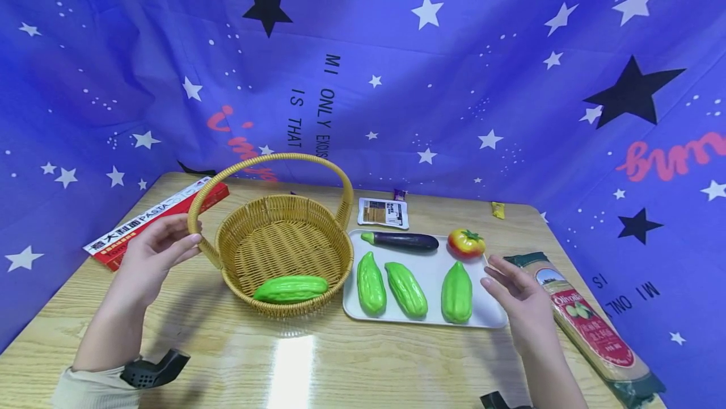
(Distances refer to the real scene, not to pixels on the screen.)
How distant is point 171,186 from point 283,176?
268 millimetres

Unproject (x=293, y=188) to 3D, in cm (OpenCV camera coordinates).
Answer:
(-15.2, -4.7, 73.4)

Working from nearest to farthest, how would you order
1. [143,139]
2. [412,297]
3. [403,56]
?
[403,56] < [412,297] < [143,139]

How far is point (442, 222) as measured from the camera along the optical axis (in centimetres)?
69.4

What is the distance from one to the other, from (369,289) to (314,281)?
98 mm

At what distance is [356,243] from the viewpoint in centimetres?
62.0

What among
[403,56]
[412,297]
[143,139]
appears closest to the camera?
[403,56]

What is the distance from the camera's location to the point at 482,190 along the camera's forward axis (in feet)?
2.41

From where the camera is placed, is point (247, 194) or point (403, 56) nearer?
point (403, 56)

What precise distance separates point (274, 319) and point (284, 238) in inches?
7.34

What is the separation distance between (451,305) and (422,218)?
266 millimetres

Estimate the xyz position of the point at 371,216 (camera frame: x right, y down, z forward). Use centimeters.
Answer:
(4.9, 3.1, 67.1)

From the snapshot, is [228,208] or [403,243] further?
[228,208]

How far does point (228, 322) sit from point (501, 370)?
455 millimetres

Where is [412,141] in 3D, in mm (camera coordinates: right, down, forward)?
(132, -153, 605)

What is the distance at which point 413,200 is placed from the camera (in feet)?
2.49

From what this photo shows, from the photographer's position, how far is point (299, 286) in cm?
46.8

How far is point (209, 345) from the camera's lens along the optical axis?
43.6cm

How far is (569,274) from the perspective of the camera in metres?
0.60

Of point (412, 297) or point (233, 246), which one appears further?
point (233, 246)

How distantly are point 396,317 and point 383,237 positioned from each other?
0.585ft

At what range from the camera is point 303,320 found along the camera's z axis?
47.9 cm

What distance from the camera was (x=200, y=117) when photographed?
1.875 ft
